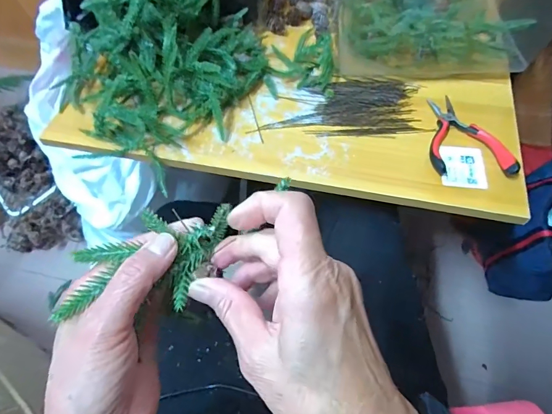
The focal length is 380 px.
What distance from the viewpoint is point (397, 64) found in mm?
544

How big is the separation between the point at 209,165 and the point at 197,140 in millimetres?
42

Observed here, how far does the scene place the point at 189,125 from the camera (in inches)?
19.12

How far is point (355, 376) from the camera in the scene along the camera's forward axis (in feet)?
0.55

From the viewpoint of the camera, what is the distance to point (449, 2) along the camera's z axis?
55.7 cm

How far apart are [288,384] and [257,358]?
0.02 m

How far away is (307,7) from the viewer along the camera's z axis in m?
0.61

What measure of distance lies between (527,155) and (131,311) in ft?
3.73

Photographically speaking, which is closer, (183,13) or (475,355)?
(183,13)

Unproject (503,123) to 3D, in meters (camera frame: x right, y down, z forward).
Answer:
(0.291, -0.107, 0.485)

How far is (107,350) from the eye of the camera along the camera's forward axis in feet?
0.62

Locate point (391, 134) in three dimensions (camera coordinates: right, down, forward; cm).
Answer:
(14.4, -9.0, 47.2)

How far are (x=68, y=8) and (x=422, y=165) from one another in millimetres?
532

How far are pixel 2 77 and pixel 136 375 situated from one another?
63.09 inches

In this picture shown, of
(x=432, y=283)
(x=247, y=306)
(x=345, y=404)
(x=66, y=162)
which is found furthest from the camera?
(x=432, y=283)

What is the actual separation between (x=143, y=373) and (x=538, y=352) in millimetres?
897

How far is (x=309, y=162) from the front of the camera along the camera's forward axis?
0.46 meters

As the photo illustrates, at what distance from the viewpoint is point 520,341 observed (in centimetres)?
82.1

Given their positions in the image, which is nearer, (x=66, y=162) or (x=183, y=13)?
(x=183, y=13)

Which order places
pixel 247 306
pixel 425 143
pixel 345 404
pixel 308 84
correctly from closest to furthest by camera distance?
1. pixel 345 404
2. pixel 247 306
3. pixel 425 143
4. pixel 308 84

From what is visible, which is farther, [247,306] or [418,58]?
[418,58]

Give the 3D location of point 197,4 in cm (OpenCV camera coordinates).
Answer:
(-10.0, -25.8, 48.4)

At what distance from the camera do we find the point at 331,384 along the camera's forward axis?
0.16 meters
